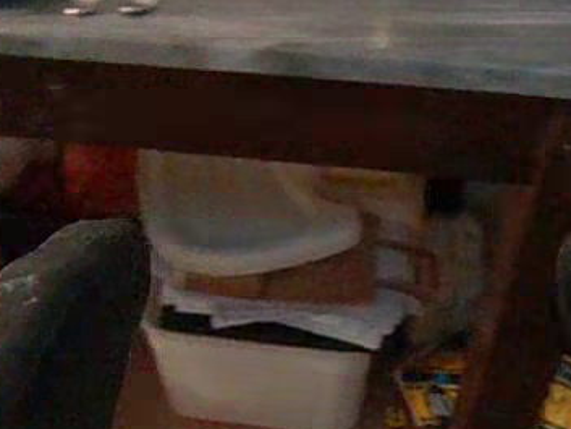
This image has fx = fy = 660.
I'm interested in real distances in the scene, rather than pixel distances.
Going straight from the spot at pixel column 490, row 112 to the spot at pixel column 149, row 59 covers 19.5cm.
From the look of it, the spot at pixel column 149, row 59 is 35.8cm from the camera.
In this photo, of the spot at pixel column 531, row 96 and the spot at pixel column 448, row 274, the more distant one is the spot at pixel column 448, row 274.
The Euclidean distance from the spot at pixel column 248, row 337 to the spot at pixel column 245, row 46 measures 54.6cm.
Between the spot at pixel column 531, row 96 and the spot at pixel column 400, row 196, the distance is 62.0cm.
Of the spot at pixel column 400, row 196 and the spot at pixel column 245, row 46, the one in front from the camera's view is the spot at pixel column 245, row 46.
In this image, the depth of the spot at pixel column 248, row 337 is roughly 83.5cm.
